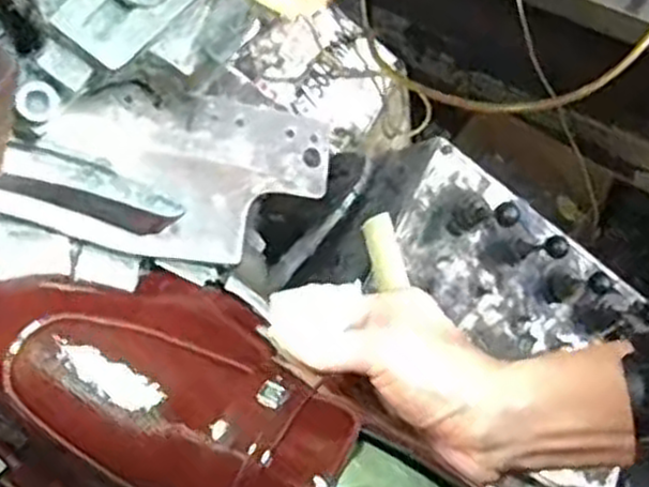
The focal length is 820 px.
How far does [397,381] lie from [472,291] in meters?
0.376

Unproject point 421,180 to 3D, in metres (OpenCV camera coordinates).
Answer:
(0.091, -0.059, 0.755)

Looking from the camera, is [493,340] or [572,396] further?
[493,340]

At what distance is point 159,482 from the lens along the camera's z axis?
35.2cm

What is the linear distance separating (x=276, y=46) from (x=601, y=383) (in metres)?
0.660

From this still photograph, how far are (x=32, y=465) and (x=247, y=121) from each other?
19.1cm

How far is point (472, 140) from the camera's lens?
1.341 metres

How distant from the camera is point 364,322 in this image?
0.447 meters

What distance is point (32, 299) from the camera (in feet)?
1.254

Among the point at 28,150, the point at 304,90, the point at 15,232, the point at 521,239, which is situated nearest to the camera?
the point at 28,150

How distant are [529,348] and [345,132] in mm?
361

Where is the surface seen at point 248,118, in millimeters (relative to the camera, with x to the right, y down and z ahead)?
(-39, -67, 442)

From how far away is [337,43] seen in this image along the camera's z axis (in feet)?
3.273

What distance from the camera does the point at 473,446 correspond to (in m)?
0.397

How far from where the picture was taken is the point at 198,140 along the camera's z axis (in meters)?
0.426

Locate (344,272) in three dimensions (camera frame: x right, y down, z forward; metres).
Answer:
(0.020, 0.026, 0.769)

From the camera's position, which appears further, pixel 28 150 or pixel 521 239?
pixel 521 239

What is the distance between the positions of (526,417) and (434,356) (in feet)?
0.174

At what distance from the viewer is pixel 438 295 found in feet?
2.434

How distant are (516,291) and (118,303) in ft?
1.557

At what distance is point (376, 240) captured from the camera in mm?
566

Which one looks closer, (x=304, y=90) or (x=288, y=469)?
(x=288, y=469)

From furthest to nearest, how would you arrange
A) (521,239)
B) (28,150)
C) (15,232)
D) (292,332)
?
(521,239) → (292,332) → (15,232) → (28,150)
